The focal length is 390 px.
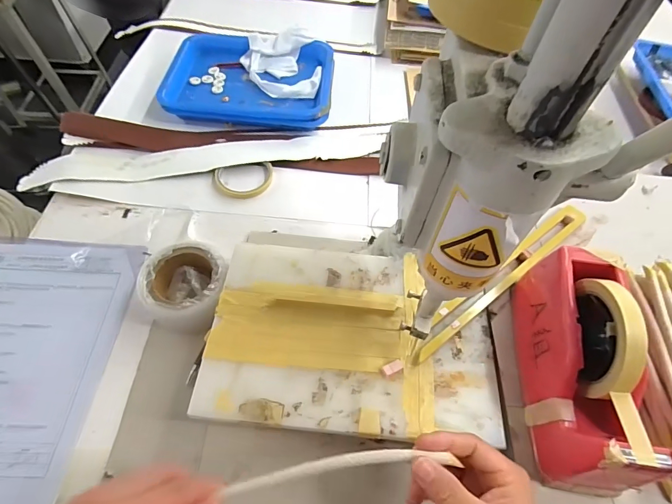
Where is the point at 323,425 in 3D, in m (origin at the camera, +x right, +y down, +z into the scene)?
(-0.012, 0.162, 0.361)

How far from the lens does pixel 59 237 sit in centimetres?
51.8

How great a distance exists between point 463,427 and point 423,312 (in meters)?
0.12

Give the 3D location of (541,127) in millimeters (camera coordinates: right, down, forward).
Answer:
(94, -57, 177)

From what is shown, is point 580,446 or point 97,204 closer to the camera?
point 580,446

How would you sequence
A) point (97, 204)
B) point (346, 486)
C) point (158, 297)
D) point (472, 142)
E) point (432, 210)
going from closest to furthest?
point (472, 142) → point (432, 210) → point (346, 486) → point (158, 297) → point (97, 204)

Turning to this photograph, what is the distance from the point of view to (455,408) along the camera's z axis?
0.37 m

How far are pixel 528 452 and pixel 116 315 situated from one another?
0.47 metres

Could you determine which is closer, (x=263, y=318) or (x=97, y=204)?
(x=263, y=318)

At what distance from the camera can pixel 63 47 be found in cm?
148.9

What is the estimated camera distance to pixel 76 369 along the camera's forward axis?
1.405 feet

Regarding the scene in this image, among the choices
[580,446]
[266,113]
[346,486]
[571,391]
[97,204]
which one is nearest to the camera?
[580,446]

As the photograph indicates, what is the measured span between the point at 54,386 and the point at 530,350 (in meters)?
0.50

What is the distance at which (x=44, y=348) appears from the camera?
44.0 cm

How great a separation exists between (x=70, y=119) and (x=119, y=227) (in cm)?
20.5

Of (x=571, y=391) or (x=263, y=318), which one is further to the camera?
(x=263, y=318)

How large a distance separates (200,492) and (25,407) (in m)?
0.25

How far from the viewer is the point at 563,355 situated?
33.3 cm

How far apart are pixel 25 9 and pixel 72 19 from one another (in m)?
0.14

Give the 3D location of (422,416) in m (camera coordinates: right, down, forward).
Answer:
(0.083, 0.157, 0.370)

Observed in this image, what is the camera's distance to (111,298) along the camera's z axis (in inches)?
18.89

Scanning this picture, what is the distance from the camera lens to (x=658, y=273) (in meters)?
0.39

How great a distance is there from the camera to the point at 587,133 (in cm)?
18.9
